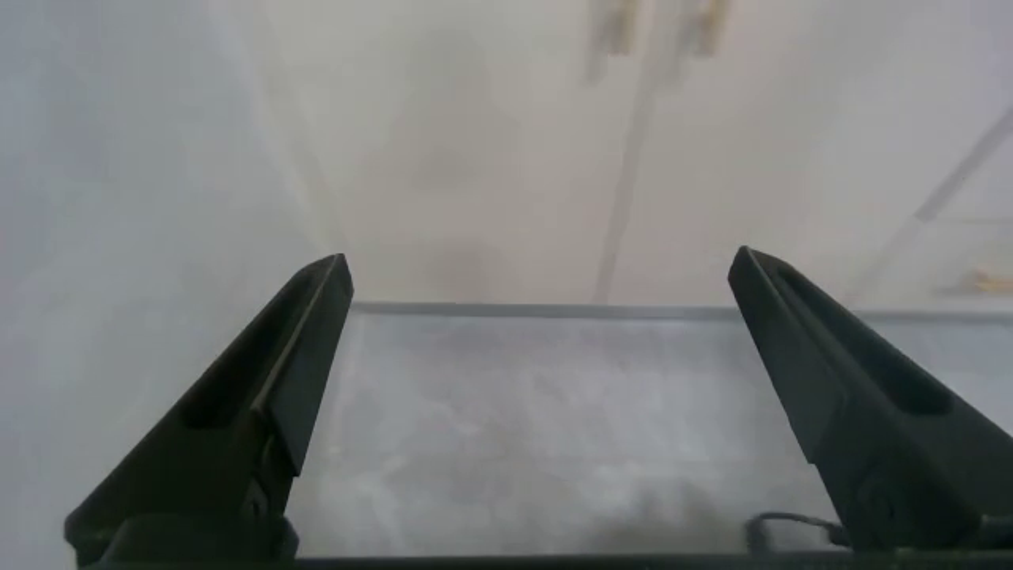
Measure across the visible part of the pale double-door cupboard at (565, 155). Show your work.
Real size ≈ 80.0 cm
Edges: (292, 155), (975, 155)
Apparent size = 975 − 292 = 683 px
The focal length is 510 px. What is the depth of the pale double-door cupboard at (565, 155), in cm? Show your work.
Distance = focal length × real size ÷ apparent size = 510 × 80.0 ÷ 683 = 59.7 cm
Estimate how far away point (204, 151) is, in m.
0.482
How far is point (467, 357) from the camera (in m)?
0.904
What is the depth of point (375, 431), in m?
0.827
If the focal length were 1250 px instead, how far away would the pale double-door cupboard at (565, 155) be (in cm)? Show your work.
Distance = focal length × real size ÷ apparent size = 1250 × 80.0 ÷ 683 = 146.4 cm
